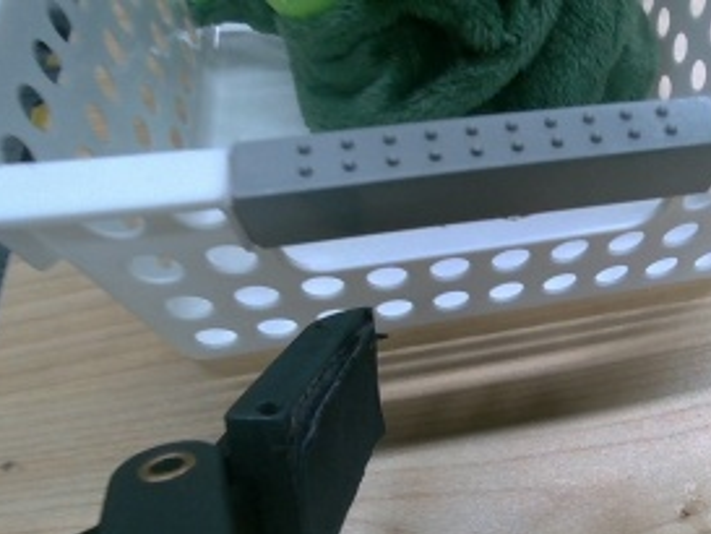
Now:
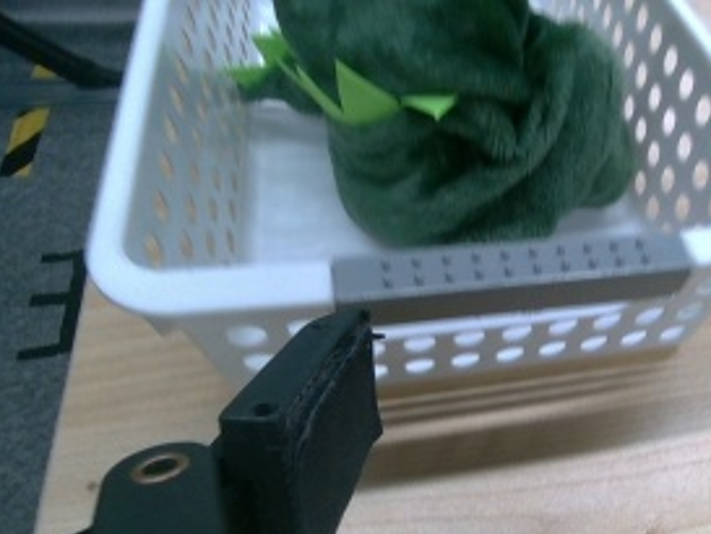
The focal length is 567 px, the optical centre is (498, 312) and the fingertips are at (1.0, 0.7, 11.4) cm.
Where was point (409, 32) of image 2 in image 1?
out of view
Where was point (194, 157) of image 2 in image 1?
[105, 63]
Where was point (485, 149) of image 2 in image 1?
[465, 36]
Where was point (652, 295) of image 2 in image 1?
[682, 194]
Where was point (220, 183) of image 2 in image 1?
[154, 104]
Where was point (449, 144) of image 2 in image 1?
[420, 34]
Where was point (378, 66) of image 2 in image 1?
out of view
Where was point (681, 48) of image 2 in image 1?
out of view
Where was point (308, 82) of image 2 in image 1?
out of view
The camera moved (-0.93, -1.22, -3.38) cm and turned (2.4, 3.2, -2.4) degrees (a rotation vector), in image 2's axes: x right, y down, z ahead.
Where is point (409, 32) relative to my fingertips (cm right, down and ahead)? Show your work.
Match in image 1: out of view, so can't triangulate
Estimated depth ≈ 15.7 cm
Right of the camera = (x - centre x) · depth / focal length = (409 - 498) · 15.7 / 567 = -2.5 cm
Down from the camera = (y - centre y) · depth / focal length = (32 - 312) · 15.7 / 567 = -7.8 cm
From the fingertips = (right, down, depth) - fingertips = (-2.5, -7.8, 15.7) - (1.0, 0.7, 11.4) = (-3.5, -8.5, 4.3) cm
If I closed now, would that point be between the fingertips? no
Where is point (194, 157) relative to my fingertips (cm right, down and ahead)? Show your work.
Match in image 1: (105, 63)
Lens distortion: small
With the camera's turn undone = (105, 63) rotated by (-2.4, -3.2, 2.4) degrees = (75, 64)
Parallax in x = 75 - 194 = -119 px
Pixels from centre = 75 - 498 = -423 px
Depth = (focal length · move right - pixels from centre · move ahead) / parallax = (567 · (-0.93) - (-423) · (-3.38)) / (-119) = (-527.31 - 1429.74) / (-119) = -1957.05 / (-119) = 16.4 cm
Right of the camera = (x - centre x) · depth / focal length = (194 - 498) · 16.4 / 567 = -8.8 cm
Down from the camera = (y - centre y) · depth / focal length = (157 - 312) · 16.4 / 567 = -4.5 cm
From the fingertips = (right, down, depth) - fingertips = (-8.8, -4.5, 16.4) - (1.0, 0.7, 11.4) = (-9.8, -5.2, 5.0) cm
If I closed now, would that point be between the fingertips? no
